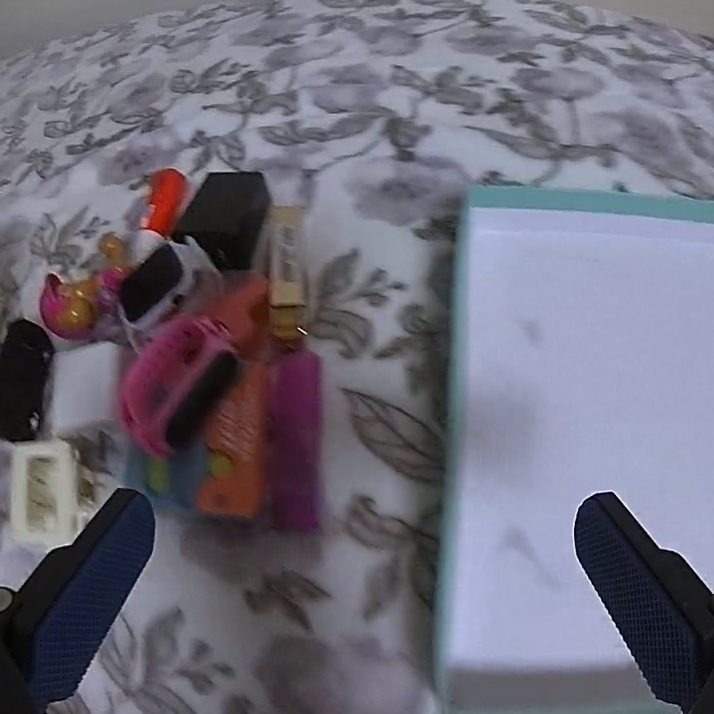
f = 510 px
Input: Would taping a card over the right half of the image leave the orange-capped tube seen at (166, 193) mostly uncovered?
Output: Yes
Input: Would the part of the black box seen at (228, 213) be in the half of this photo touching the neighbouring image if the neighbour went on the right?
Output: No
Input: Would moving the gripper leftward in the image take it from the white-cased watch seen at (158, 287) toward the gold bar seen at (287, 275)?
Output: No
Input: If image x increased to the left instead, would the x of the black toy car seen at (20, 378) minus the x of the gold bar seen at (287, 275) be positive or negative?
Output: Positive
Input: Once the picture is given a quarter turn to the left, is the purple stick seen at (296, 441) positioned lower or higher than the orange-capped tube seen at (166, 193)?
Output: Higher
